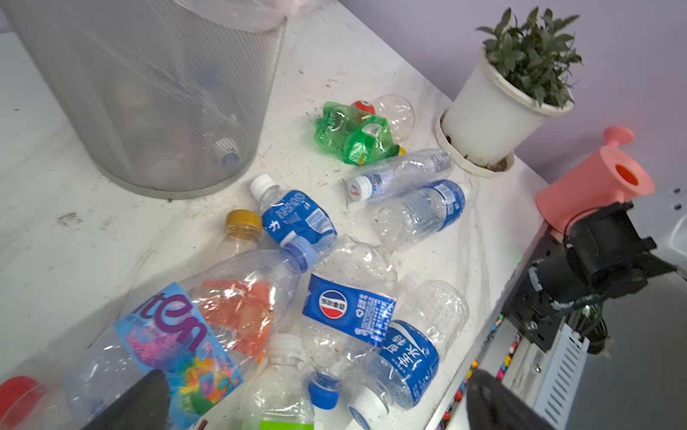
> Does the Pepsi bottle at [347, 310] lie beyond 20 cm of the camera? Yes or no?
yes
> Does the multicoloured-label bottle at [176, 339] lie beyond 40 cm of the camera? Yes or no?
no
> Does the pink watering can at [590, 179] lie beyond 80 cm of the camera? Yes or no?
no
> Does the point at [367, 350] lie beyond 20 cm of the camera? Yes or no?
yes
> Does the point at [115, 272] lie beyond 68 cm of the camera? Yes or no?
no
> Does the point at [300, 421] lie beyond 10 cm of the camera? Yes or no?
yes
